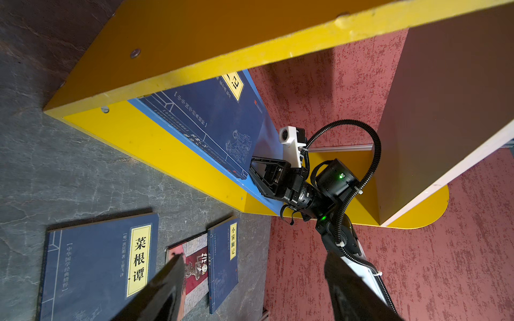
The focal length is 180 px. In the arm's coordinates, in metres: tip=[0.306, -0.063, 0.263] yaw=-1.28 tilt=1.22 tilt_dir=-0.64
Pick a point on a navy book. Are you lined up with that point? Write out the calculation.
Navy book: at (99, 261)
Where the gripper would land if it went straight down: (38, 224)
Error right in the image ~ 0.056 m
Error up in the image ~ -0.053 m
Image right, in the arm's axes = (cos(yaw), sin(yaw)) = (cos(-1.28), sin(-1.28)) = (0.287, -0.958)
Image up, in the arm's axes = (-sin(yaw), cos(yaw)) = (0.958, 0.287)
Move = error right * image right + error up * image up = 0.056 * (0.287, -0.958) + (-0.053) * (0.958, 0.287) = (-0.035, -0.069) m
Target = tip + move = (0.306, -0.063) + (-0.035, -0.069) = (0.271, -0.132) m
Distance to move = sqrt((-0.035)**2 + (-0.069)**2) = 0.077 m
Lined up (within 0.02 m)? 0.077 >= 0.02, so no
